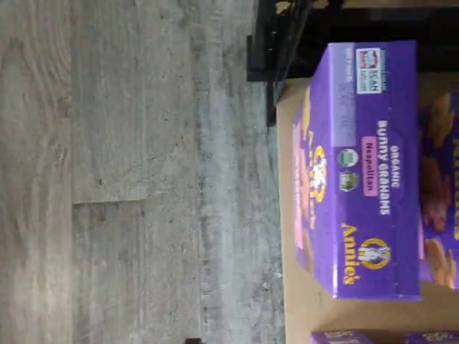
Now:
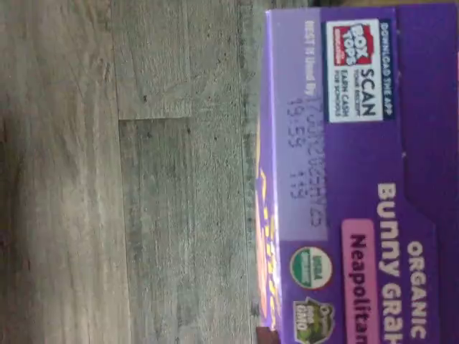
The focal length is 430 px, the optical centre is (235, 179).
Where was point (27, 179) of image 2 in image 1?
out of view
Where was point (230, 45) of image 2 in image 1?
[187, 128]
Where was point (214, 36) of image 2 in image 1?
[172, 120]
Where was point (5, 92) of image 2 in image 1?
out of view
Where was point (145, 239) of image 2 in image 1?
[93, 330]
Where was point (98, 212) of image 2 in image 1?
[46, 299]
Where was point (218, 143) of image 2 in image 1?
[173, 227]
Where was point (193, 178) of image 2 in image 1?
[147, 263]
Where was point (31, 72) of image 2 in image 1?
out of view
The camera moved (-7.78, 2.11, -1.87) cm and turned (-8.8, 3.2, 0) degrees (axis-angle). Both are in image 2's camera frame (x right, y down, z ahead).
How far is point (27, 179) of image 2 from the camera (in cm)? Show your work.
Same point in image 1: out of view, so can't triangulate
Depth by eye ≈ 49.9 cm
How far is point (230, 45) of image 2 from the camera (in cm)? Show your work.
Same point in image 1: (187, 128)
Lens distortion: small
Without the rotation = (187, 128) rotated by (8.8, -3.2, 0) degrees = (161, 59)
Disparity in x = 161 - 230 = -69 px
Pixels from centre = 161 - 235 = -74 px
Depth = (focal length × move right - pixels from centre × move ahead) / disparity = (430 × (-7.78) - (-74) × (-1.87)) / (-69) = (-3345.4 - 138.38) / (-69) = -3483.78 / (-69) = 50.5 cm
